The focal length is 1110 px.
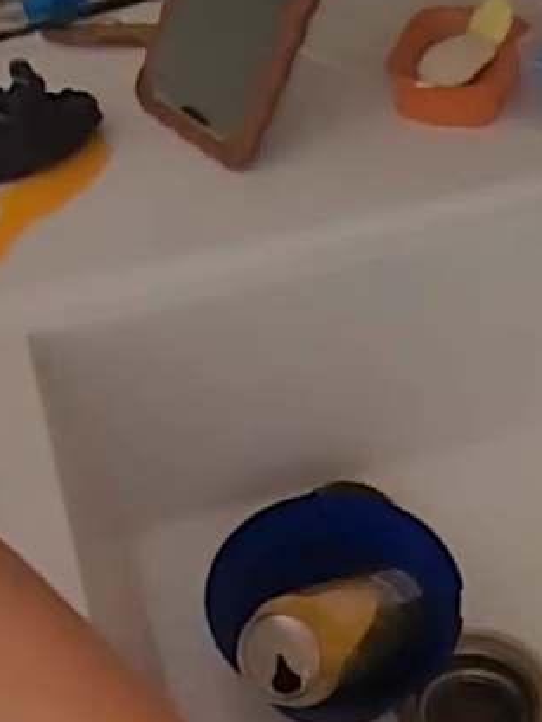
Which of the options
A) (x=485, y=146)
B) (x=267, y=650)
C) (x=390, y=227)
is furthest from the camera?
(x=485, y=146)

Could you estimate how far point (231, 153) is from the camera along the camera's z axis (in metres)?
0.906

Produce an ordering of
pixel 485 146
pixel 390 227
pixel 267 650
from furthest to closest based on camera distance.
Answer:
1. pixel 485 146
2. pixel 390 227
3. pixel 267 650

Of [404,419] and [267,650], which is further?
[404,419]

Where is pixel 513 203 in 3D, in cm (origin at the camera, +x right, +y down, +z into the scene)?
(18.6, -12.0, 85.0)

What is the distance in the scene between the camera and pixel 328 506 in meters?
0.804

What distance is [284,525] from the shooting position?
0.803 m

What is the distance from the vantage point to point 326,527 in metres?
0.797

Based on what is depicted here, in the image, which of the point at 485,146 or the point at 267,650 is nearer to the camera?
the point at 267,650

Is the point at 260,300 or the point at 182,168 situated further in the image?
the point at 182,168

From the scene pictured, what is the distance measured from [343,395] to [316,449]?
0.057 meters

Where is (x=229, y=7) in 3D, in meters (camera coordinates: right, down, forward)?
(-0.032, -0.279, 0.897)

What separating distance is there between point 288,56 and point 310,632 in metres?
0.458

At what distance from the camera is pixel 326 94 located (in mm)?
924

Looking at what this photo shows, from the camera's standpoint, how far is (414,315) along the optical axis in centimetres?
86.0

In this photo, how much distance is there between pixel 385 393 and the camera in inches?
35.86

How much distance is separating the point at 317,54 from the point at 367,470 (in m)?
0.349

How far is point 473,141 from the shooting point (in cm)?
90.1

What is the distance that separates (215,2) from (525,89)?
258mm

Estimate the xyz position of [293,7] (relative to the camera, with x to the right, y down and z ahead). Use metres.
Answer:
(0.017, -0.267, 0.856)

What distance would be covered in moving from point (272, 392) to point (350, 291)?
0.358ft

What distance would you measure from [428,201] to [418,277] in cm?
6.7

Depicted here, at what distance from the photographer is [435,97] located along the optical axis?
908 mm
